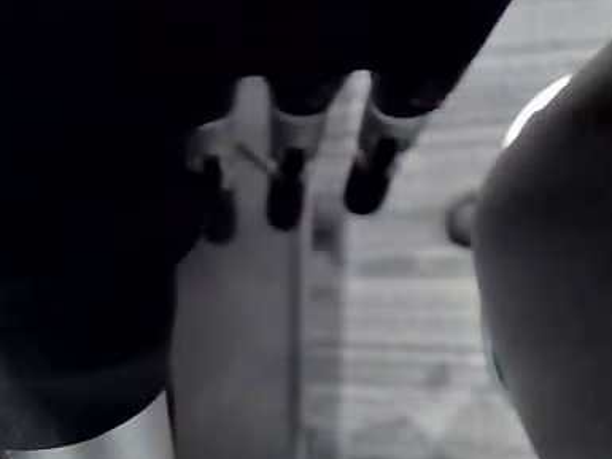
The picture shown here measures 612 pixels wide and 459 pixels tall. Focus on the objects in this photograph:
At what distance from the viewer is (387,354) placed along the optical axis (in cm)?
56.3

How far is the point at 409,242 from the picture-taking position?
0.564 metres

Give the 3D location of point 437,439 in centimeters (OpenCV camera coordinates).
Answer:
(15.2, 24.2, 54.6)

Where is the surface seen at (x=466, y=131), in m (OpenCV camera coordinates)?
(0.172, -0.104, 0.562)

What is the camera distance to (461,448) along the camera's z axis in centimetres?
54.1

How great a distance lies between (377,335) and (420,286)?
75 mm

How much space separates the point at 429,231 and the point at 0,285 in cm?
53.7

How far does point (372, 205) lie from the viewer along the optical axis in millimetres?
182

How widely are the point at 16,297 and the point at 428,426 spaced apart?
0.571m

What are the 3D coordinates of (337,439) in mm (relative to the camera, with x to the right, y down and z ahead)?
(40, 257, 570)

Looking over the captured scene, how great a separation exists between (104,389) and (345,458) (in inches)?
22.53

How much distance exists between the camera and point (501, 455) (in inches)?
20.95

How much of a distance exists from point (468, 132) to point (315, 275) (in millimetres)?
227

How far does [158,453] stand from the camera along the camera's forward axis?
73 mm

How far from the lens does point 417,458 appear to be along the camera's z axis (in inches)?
21.65

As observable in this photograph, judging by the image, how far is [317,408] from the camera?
576 mm

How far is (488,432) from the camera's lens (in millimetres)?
535
